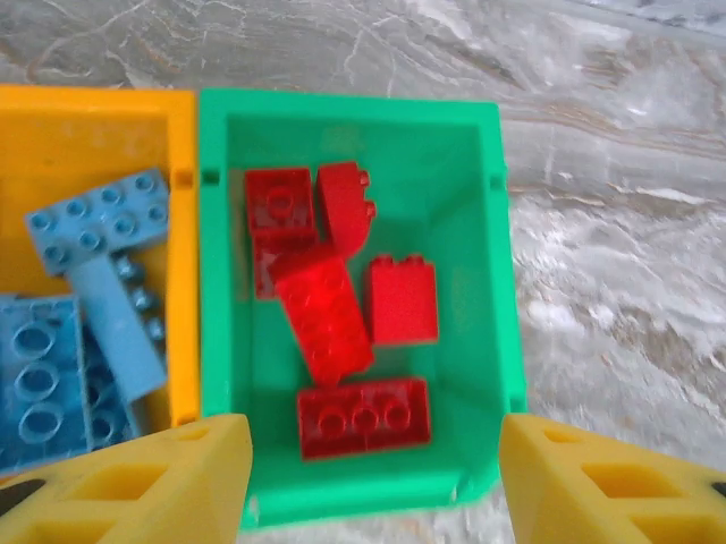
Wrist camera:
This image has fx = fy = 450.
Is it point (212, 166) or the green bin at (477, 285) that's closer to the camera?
Should be point (212, 166).

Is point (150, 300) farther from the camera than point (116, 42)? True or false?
False

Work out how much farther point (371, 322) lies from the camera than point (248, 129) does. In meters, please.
It's 0.036 m deeper.

